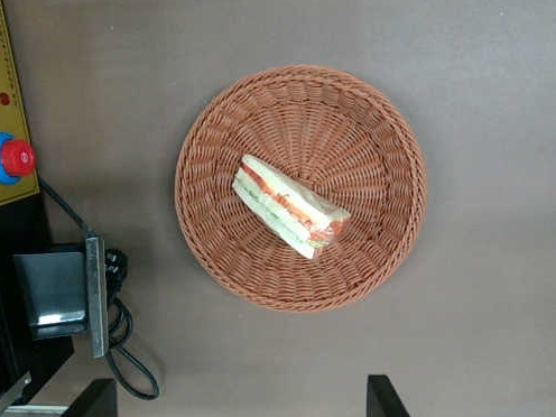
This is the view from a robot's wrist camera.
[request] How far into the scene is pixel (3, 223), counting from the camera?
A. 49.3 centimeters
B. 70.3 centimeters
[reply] A. 49.3 centimeters
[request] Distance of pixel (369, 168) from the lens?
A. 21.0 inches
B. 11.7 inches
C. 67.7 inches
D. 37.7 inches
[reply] A. 21.0 inches
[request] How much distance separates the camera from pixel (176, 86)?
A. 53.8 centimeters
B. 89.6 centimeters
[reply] A. 53.8 centimeters
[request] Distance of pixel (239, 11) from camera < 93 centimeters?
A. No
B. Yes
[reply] B. Yes
